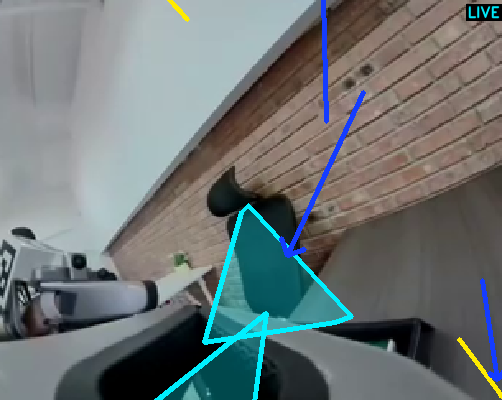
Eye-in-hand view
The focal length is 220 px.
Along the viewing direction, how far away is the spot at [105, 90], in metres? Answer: 1.40 meters.
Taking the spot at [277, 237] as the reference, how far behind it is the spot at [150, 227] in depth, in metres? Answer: 1.07 meters.
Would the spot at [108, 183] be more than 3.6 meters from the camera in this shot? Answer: No.
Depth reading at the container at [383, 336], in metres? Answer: 0.22 meters.
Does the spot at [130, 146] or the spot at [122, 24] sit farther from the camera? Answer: The spot at [130, 146].
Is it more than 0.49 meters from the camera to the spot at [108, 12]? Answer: Yes.
